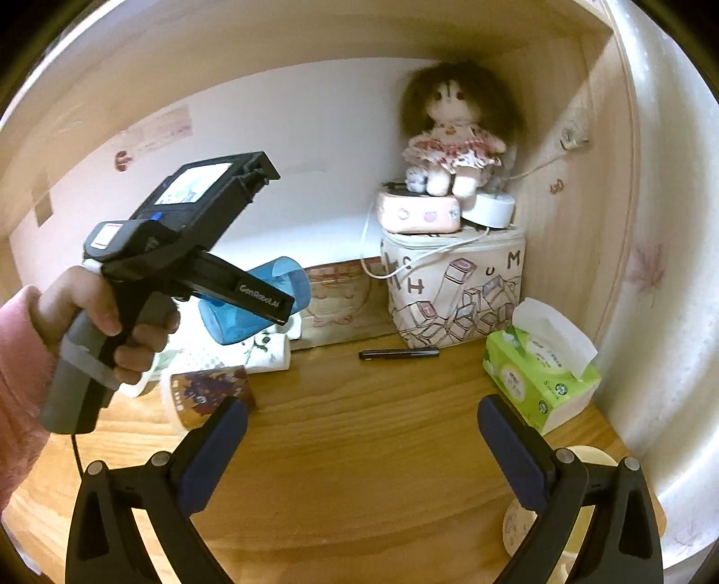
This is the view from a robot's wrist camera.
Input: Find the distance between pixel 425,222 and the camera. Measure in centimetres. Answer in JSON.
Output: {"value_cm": 33}
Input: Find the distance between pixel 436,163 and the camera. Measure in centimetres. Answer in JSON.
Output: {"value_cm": 31}
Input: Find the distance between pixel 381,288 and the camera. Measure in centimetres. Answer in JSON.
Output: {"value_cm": 50}
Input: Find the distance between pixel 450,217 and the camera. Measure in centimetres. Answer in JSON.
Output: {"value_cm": 33}
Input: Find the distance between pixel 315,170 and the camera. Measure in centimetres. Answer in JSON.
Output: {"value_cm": 37}
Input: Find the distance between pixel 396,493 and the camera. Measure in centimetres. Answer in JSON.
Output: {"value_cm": 23}
